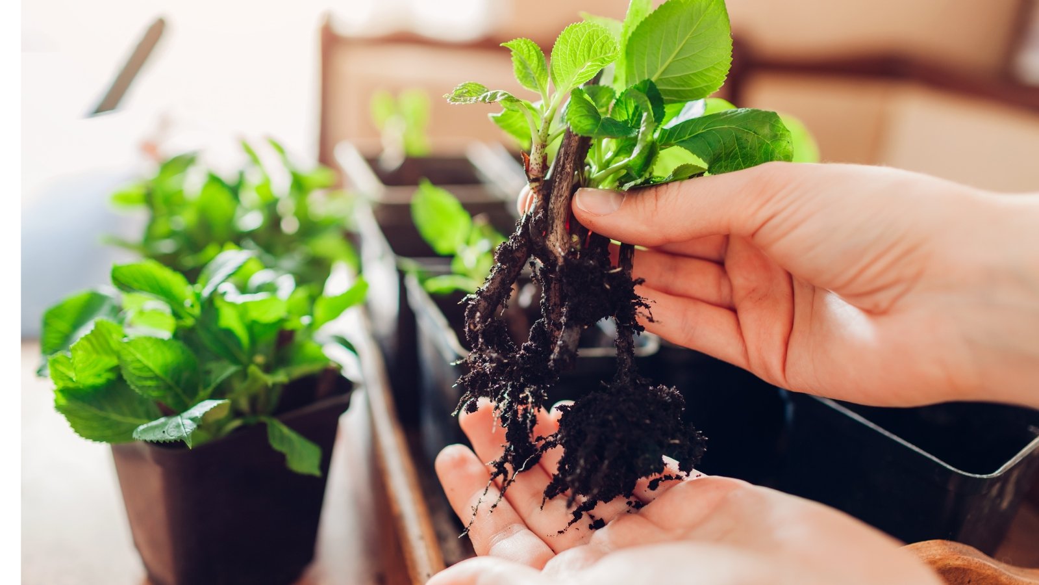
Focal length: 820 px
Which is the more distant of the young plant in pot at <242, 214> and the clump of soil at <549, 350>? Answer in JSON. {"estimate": "young plant in pot"}
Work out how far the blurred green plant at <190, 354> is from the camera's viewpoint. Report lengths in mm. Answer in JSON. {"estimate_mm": 319}
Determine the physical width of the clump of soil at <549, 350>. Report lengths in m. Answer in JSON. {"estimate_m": 0.065}
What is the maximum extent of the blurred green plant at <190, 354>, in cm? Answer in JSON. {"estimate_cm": 12.3}
